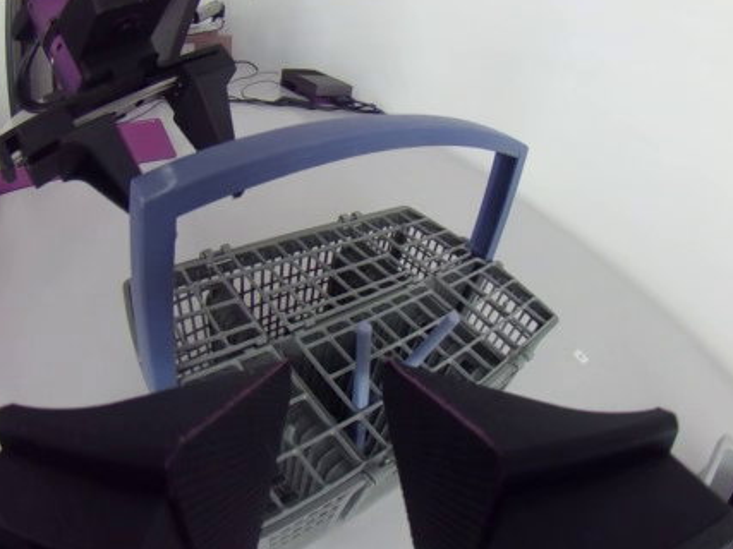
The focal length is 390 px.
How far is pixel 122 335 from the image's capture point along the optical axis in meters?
0.288

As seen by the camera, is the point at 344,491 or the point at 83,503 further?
the point at 344,491

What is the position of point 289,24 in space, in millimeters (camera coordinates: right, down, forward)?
(-289, -980, 1285)

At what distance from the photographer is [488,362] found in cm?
19.2

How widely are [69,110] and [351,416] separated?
20.2 cm

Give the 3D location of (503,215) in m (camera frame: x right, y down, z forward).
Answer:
(0.089, -0.038, 0.239)

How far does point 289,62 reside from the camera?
53.10 inches

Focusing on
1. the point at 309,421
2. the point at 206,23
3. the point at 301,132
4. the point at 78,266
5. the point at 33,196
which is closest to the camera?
the point at 301,132

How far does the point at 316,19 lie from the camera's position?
1134mm

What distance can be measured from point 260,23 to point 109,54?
5.713ft

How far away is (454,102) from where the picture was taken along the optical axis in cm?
79.1

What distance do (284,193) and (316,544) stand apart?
45.0 cm

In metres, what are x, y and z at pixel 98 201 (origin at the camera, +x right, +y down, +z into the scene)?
(-0.363, -0.099, 0.436)

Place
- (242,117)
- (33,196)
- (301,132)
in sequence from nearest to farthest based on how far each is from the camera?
(301,132)
(33,196)
(242,117)

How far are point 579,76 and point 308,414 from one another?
0.683 meters

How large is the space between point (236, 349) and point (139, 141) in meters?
0.627

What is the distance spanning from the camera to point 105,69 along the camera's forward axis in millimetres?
147

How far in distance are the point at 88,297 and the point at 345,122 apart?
1.065 ft

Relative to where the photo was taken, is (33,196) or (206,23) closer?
(33,196)

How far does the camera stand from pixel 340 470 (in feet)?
0.434

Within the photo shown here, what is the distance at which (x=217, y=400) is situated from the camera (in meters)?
0.062

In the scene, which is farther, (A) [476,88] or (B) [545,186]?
(A) [476,88]

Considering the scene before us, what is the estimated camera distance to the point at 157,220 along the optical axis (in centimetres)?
9.3
